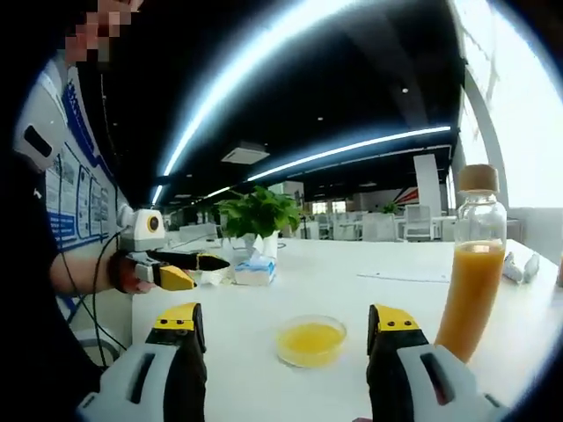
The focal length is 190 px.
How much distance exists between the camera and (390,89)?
83.73 inches

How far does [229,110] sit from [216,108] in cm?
21.9

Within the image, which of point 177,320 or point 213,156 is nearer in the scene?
point 177,320

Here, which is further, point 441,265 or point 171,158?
point 171,158

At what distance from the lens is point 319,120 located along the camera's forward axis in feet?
10.53

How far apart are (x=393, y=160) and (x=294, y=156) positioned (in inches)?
110.51

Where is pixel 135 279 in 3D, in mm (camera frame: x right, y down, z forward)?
(-225, 90, 191)

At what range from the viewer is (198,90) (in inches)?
79.41

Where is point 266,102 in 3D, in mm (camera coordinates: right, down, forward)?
(-395, -1862, 2588)

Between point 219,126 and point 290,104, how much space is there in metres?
1.42

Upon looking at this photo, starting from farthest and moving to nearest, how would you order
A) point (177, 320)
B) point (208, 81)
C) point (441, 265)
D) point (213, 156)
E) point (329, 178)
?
point (329, 178) > point (213, 156) > point (208, 81) > point (441, 265) > point (177, 320)

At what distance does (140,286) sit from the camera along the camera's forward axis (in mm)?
198

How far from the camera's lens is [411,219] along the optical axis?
2.55m

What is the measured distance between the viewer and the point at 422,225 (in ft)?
7.91

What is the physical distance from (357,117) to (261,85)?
189.1 centimetres

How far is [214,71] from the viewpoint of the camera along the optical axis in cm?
171.9

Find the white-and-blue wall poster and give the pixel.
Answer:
[76, 188]

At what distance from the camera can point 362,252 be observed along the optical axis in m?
0.79
